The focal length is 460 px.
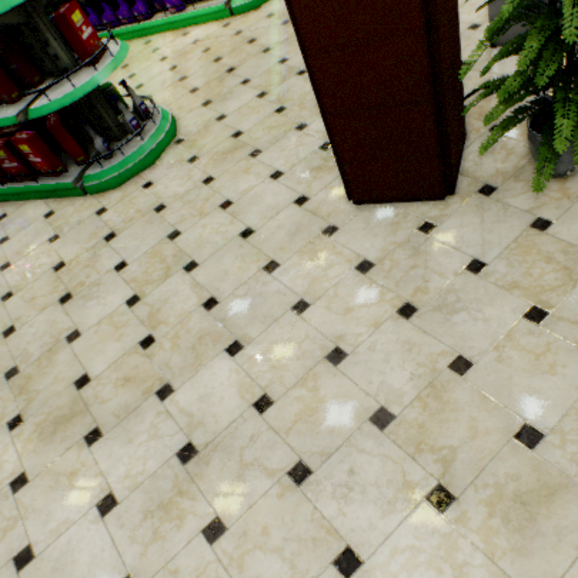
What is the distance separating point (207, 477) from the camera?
2116mm

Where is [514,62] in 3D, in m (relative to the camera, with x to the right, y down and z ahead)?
(1.74, -1.70, 3.55)

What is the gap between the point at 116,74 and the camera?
6507mm

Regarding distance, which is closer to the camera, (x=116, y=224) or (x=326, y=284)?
(x=326, y=284)

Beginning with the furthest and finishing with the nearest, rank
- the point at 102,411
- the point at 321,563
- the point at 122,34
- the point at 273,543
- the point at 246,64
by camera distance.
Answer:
1. the point at 122,34
2. the point at 246,64
3. the point at 102,411
4. the point at 273,543
5. the point at 321,563

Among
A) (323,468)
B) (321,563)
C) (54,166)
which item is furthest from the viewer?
(54,166)

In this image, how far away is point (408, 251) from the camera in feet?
8.60

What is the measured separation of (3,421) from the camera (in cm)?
290

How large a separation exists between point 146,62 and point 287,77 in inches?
100

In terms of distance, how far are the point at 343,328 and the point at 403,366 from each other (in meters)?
0.42

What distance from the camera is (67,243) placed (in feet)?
13.4

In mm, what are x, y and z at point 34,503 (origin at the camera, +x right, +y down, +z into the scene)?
(-1278, 1108, 2394)

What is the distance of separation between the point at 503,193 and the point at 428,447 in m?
1.65

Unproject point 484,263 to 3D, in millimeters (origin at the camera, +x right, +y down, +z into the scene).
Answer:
(1051, -131, 2360)

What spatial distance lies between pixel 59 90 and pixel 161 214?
49.6 inches

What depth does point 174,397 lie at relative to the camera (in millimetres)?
2529

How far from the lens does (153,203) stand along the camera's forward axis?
4.03 metres

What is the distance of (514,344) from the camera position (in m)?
1.98

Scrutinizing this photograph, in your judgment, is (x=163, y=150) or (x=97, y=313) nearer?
(x=97, y=313)

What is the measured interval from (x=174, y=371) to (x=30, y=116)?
2.60m

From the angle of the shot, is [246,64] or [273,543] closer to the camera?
[273,543]

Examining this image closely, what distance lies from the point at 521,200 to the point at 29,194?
14.3 ft

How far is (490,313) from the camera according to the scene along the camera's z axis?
7.02 feet
